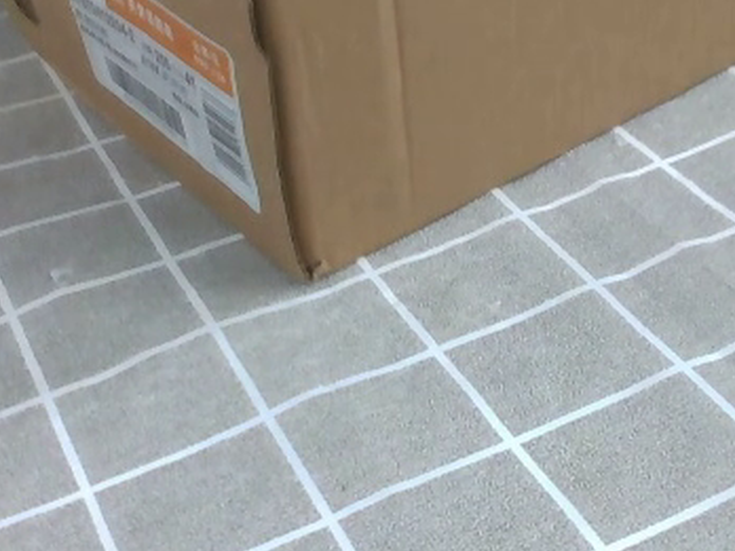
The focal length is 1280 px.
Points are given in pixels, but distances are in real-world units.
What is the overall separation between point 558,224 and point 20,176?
174 millimetres

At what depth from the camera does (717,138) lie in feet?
1.277

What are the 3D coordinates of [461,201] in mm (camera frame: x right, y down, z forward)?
(27, -21, 374)

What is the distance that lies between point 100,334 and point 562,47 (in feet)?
0.494

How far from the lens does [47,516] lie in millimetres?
298

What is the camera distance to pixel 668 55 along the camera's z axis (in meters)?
0.398

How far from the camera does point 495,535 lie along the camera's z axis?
28.0 cm

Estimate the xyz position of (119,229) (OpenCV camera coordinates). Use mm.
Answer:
(-75, -14, 387)

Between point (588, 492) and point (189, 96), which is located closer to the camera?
point (588, 492)

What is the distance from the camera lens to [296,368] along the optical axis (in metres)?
0.329

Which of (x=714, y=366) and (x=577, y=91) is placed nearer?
(x=714, y=366)

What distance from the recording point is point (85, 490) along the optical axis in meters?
0.303

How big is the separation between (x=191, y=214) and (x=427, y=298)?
8.6 centimetres

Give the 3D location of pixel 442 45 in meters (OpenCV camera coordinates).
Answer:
(0.019, -0.059, 0.338)

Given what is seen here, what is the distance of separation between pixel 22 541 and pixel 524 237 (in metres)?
0.160

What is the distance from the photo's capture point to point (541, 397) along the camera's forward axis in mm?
312

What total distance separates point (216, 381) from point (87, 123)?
0.145m

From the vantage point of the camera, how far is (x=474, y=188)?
1.228 ft

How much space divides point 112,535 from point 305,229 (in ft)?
0.327

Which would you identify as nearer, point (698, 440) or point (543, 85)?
point (698, 440)

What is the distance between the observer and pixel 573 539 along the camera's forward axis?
27.7 cm
